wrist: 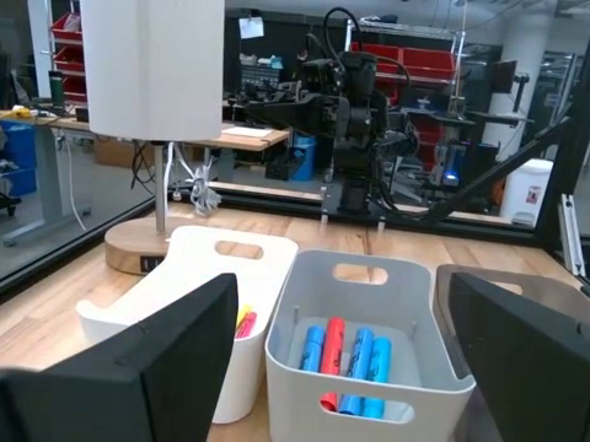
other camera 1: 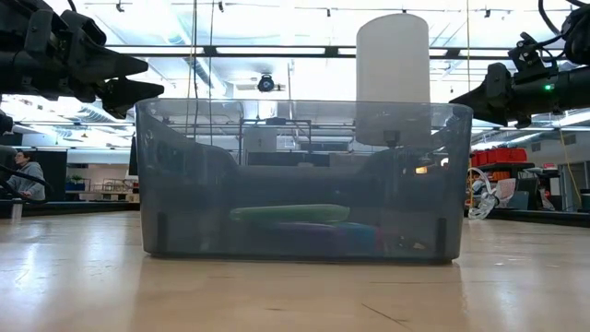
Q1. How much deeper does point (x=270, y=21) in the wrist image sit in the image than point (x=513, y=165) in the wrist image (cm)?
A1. 350

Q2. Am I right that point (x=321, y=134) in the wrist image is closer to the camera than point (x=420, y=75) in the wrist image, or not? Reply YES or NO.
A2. YES

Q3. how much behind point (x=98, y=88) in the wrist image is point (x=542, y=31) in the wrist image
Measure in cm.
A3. 301

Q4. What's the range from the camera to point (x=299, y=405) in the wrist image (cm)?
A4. 25

